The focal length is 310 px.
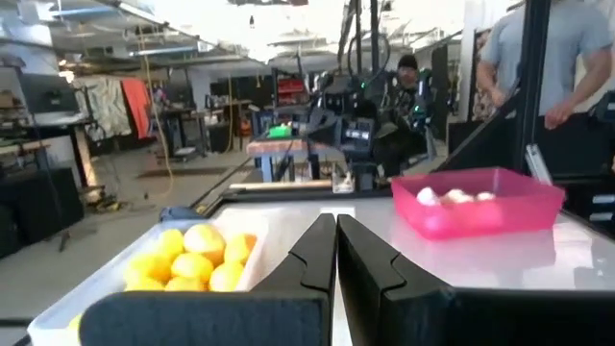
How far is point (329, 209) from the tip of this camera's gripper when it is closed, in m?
0.60

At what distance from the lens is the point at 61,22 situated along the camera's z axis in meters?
4.00

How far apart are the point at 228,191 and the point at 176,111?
4539 mm

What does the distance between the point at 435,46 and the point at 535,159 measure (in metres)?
3.20

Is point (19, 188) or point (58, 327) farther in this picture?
point (19, 188)

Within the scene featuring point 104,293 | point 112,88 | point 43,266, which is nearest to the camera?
point 104,293

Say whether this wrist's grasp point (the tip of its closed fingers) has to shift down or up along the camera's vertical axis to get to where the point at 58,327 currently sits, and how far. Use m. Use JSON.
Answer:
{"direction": "down", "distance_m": 0.134}

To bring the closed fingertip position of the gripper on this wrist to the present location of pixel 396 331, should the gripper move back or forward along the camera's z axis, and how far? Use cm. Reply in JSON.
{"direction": "back", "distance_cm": 5.7}

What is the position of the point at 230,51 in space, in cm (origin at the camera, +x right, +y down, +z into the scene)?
(-115.5, -180.4, 450.2)

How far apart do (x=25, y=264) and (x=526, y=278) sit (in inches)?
125.58

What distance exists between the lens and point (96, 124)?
398.1 centimetres

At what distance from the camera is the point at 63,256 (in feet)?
8.06

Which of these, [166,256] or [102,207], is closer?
[166,256]

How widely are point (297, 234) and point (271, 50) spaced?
3991mm

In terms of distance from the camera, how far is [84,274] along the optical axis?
2.15m

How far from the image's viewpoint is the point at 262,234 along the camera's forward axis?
0.47 meters

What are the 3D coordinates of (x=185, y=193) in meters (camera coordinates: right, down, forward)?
(-1.492, 0.216, 3.746)

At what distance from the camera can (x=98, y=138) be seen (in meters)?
4.05

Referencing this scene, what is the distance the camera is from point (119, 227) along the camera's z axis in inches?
115.77

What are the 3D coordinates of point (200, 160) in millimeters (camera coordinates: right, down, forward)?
(-1790, -257, 5092)

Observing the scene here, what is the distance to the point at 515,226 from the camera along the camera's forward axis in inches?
21.24

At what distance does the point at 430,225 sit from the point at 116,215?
3521mm

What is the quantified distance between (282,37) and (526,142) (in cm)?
385.8

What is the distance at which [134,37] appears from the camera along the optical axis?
4.42 m

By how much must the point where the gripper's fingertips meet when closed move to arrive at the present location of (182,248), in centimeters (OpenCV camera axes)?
(-20.3, 9.1, 35.9)

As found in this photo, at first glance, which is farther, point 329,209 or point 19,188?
point 19,188

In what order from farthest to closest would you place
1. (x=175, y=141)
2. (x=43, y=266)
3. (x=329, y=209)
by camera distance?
(x=175, y=141)
(x=43, y=266)
(x=329, y=209)
